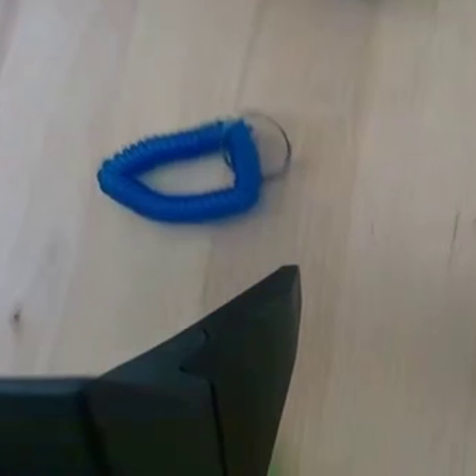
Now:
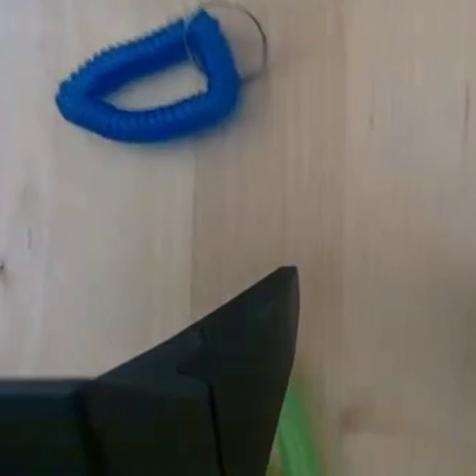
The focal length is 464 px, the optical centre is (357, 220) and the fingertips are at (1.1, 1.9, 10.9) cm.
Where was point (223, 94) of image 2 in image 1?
[246, 189]
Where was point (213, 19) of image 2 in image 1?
[247, 127]
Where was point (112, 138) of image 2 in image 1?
[144, 214]
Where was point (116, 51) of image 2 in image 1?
[159, 140]
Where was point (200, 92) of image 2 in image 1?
[227, 187]
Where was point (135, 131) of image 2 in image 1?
[166, 211]
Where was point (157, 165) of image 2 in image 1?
[179, 242]
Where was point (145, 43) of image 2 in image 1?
[185, 136]
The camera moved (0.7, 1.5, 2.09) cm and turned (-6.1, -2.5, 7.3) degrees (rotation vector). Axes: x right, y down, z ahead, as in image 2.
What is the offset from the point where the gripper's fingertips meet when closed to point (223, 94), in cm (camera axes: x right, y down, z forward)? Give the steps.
In image 1: (246, 189)
Lens distortion: small
Corrected for the turn = (246, 189) rotated by (6.1, 2.5, -7.3) degrees = (260, 153)
Parallax in y = 153 − 94 = 59 px
Pixels from centre = 153 − 220 = -67 px
Depth = (focal length × move down − pixels from centre × move ahead) ÷ parallax = (464 × 1.5 − (-67) × 2.09) ÷ 59 = (696 − (-140.03)) ÷ 59 = 836.03 ÷ 59 = 14.2 cm
Right of the camera = (x − centre x) × depth ÷ focal length = (223 − 357) × 14.2 ÷ 464 = -4.1 cm
Down from the camera = (y − centre y) × depth ÷ focal length = (94 − 220) × 14.2 ÷ 464 = -3.9 cm
Offset = (right, down, depth) − fingertips = (-4.1, -3.9, 14.2) − (1.1, 1.9, 10.9) = (-5.2, -5.8, 3.3) cm
Would the fingertips close on that exact spot? no
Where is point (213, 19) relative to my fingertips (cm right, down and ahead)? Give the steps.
In image 1: (247, 127)
Lens distortion: small
Corrected for the turn = (247, 127) rotated by (6.1, 2.5, -7.3) degrees = (251, 90)
Parallax in y = 90 − 19 = 71 px
Pixels from centre = 90 − 220 = -130 px
Depth = (focal length × move down − pixels from centre × move ahead) ÷ parallax = (464 × 1.5 − (-130) × 2.09) ÷ 71 = (696 − (-271.7)) ÷ 71 = 967.7 ÷ 71 = 13.6 cm
Right of the camera = (x − centre x) × depth ÷ focal length = (213 − 357) × 13.6 ÷ 464 = -4.2 cm
Down from the camera = (y − centre y) × depth ÷ focal length = (19 − 220) × 13.6 ÷ 464 = -5.9 cm
Offset = (right, down, depth) − fingertips = (-4.2, -5.9, 13.6) − (1.1, 1.9, 10.9) = (-5.3, -7.8, 2.7) cm
Would the fingertips close on that exact spot? no
